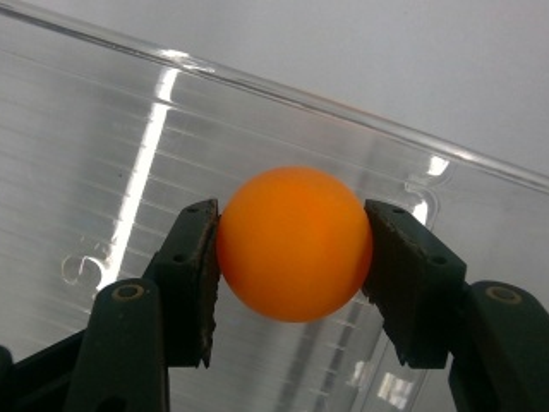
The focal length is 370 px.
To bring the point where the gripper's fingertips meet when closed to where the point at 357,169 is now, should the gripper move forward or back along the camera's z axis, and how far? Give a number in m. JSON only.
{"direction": "forward", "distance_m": 0.038}

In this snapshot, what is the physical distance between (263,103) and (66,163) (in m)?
0.09

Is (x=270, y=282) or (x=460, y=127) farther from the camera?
(x=460, y=127)

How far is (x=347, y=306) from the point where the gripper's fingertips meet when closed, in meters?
0.06

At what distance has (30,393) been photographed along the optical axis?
56 millimetres

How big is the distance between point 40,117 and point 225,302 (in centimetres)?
11.2

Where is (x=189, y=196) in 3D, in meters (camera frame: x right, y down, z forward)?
(-0.035, -0.004, 0.154)

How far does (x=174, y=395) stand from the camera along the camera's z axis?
0.17m

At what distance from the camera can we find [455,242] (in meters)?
0.15

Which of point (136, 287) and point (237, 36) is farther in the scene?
point (237, 36)

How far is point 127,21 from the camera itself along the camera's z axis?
15.0 cm

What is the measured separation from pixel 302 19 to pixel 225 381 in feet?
0.51

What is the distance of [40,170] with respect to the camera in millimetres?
156

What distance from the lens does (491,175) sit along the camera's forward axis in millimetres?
151

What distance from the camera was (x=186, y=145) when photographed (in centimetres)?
15.2

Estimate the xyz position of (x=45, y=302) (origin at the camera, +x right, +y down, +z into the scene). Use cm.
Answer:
(-10.4, 4.4, 16.4)

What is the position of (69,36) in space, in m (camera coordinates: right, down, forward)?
(-0.086, -0.071, 0.151)

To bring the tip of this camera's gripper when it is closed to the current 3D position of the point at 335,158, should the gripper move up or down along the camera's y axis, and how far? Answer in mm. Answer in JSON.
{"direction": "up", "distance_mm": 27}

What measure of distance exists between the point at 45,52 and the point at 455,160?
0.17 meters

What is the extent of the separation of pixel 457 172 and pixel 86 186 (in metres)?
0.15

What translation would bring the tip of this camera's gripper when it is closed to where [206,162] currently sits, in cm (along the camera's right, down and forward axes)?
(-3.3, -2.5, 3.9)

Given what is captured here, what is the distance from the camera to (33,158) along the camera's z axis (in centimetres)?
15.6

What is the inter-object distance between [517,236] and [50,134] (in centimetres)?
19.8

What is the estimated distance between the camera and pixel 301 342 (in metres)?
0.16

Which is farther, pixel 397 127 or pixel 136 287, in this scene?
pixel 397 127
